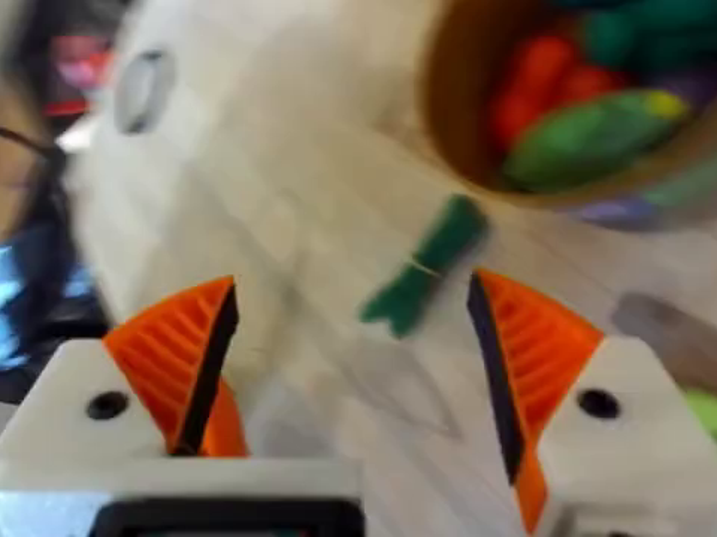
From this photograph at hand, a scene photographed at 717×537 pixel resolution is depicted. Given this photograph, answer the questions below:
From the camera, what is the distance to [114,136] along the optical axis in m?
0.74

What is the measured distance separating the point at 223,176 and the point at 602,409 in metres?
0.48

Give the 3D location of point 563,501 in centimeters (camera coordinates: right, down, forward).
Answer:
(3.6, 4.1, 9.8)

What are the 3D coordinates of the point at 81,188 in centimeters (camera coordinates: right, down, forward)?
(-40.8, -11.8, 78.6)

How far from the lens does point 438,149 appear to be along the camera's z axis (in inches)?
9.96

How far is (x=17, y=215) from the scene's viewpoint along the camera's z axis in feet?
4.11

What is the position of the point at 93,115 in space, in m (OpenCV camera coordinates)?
(-0.394, -0.228, 0.793)

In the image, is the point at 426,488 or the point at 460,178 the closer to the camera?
the point at 460,178

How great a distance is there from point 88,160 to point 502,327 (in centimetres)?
78.9

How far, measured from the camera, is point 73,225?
78.4 cm

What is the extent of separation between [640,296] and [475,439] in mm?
124

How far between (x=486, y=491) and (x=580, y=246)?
0.15 meters

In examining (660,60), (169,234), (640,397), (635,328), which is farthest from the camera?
(169,234)

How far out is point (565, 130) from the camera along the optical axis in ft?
0.73

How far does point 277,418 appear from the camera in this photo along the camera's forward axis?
17.45 inches

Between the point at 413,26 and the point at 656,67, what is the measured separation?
210 millimetres

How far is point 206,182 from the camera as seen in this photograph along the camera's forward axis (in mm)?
564

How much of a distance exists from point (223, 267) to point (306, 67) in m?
0.20

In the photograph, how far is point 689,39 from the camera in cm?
22.2

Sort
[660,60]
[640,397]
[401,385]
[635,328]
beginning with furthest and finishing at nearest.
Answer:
[401,385]
[635,328]
[660,60]
[640,397]

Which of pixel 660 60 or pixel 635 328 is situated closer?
pixel 660 60

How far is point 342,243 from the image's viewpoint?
16.57 inches

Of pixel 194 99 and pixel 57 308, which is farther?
pixel 57 308
